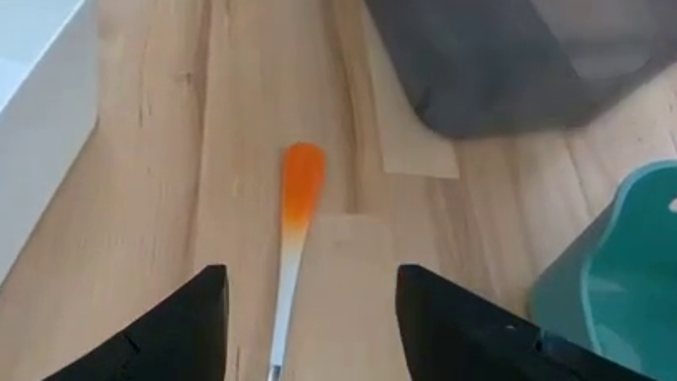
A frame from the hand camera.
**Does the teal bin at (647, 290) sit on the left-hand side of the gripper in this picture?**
Nope

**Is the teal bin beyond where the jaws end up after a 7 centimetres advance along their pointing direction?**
Yep

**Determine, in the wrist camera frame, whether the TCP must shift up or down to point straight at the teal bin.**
Down

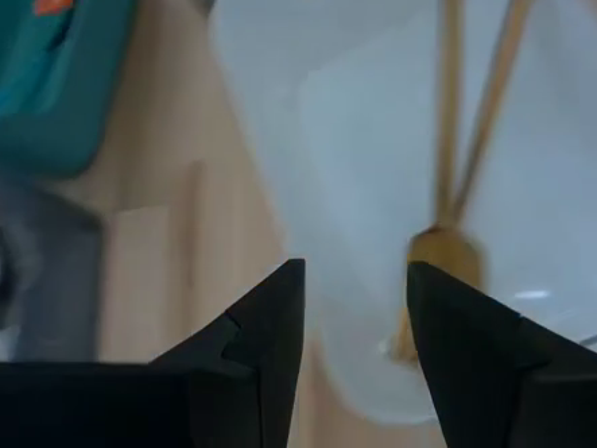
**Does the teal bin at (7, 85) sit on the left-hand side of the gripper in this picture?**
Yep

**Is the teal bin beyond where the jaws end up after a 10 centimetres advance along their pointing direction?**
Yep

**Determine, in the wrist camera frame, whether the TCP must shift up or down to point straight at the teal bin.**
Up

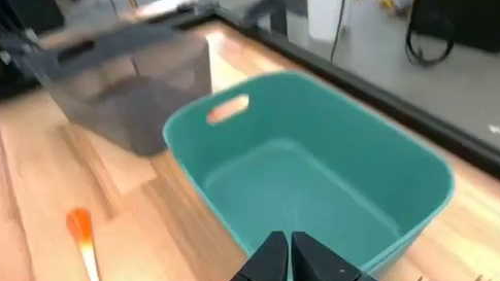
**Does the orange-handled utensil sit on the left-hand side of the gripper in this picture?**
Yep

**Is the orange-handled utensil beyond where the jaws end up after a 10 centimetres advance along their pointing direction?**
Yep

